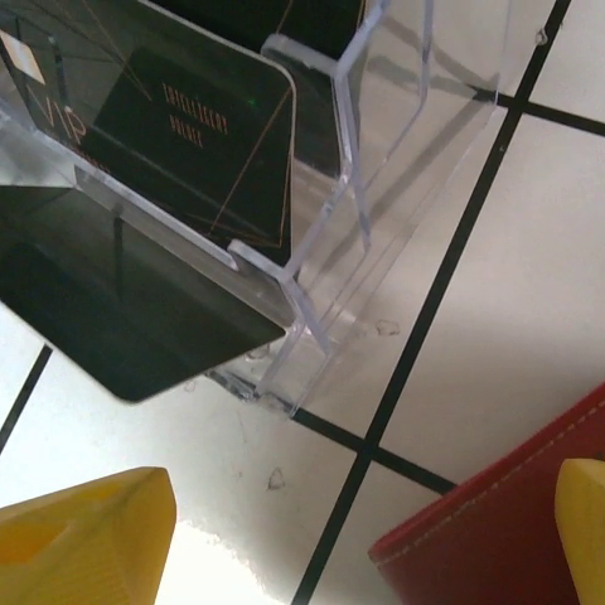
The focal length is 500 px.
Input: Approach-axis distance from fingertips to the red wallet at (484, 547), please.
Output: The red wallet at (484, 547) is 0.007 m ahead.
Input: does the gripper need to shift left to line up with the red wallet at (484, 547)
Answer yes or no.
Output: No
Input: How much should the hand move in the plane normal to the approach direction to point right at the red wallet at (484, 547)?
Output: It's 0.027 m right and 0.024 m down.
